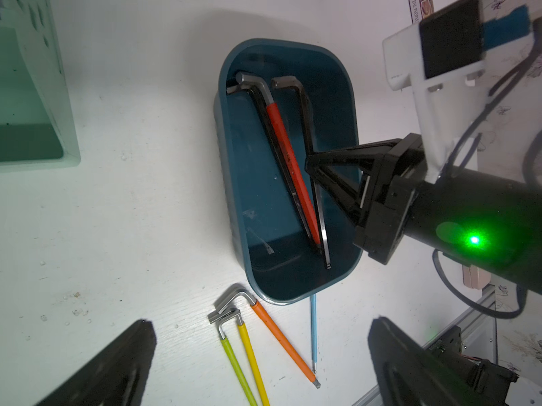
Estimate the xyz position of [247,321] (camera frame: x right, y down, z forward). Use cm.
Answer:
(-3.0, 14.1, 29.1)

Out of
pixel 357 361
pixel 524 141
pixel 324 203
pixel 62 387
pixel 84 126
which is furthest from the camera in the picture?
pixel 524 141

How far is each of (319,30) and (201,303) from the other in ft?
1.236

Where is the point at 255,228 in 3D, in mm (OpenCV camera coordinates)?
(-20, 30, 287)

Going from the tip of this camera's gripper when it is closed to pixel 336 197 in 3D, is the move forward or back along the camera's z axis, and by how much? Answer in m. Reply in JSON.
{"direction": "forward", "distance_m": 0.120}

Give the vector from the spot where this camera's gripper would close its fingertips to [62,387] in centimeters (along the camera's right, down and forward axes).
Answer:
(-5.3, -0.2, -3.5)

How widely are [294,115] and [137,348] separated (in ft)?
0.944

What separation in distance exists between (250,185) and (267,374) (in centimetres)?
23.8

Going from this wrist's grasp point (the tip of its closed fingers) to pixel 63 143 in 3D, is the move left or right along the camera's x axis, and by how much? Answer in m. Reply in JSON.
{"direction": "left", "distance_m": 0.146}

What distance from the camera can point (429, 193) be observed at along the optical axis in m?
0.160

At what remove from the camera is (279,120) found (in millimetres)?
279

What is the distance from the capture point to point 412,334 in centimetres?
47.4

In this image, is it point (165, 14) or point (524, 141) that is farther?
point (524, 141)

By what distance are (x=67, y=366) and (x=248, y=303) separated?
180 millimetres

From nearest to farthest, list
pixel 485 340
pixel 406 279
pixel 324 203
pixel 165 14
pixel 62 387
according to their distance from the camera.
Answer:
pixel 62 387 < pixel 165 14 < pixel 324 203 < pixel 406 279 < pixel 485 340

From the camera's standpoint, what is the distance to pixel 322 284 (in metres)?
0.260

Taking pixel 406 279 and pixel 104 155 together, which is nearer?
pixel 104 155

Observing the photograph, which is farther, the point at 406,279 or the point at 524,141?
the point at 524,141

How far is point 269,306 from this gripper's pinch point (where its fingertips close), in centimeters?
22.4

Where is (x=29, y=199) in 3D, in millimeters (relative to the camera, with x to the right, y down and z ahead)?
(-204, -3, 185)

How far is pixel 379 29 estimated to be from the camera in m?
0.391

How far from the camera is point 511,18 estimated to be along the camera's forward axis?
112mm

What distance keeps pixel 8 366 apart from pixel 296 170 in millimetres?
321

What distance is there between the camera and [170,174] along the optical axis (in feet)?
0.785

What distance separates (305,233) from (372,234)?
0.149 meters

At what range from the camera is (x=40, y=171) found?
7.38 inches

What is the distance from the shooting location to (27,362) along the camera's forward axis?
190 mm
